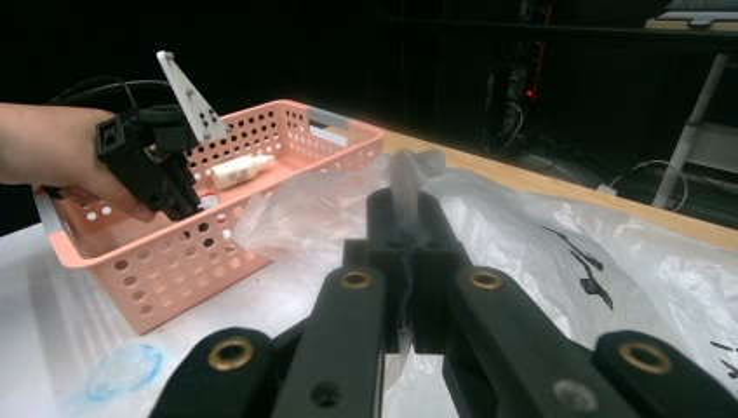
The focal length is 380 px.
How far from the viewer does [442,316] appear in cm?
8.1

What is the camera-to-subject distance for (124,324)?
0.303 meters

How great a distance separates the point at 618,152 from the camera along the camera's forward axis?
1575 millimetres

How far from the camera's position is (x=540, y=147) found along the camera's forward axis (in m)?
1.905

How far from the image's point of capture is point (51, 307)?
32.5 centimetres

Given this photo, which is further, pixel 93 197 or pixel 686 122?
pixel 686 122

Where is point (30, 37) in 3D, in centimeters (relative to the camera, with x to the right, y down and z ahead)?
(-70.2, -35.6, 78.3)

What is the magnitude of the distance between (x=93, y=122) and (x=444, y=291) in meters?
0.334

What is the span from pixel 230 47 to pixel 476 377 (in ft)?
4.098

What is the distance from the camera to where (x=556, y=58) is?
68.94 inches

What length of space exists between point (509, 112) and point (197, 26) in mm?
1440

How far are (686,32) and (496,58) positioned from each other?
42.86 inches

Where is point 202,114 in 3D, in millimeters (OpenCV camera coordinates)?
(-137, -78, 312)

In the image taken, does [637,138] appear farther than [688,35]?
Yes

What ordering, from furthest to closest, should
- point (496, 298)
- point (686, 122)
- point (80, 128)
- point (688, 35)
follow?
point (686, 122), point (688, 35), point (80, 128), point (496, 298)

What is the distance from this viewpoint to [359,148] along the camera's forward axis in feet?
1.224

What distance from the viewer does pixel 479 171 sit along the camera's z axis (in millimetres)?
514
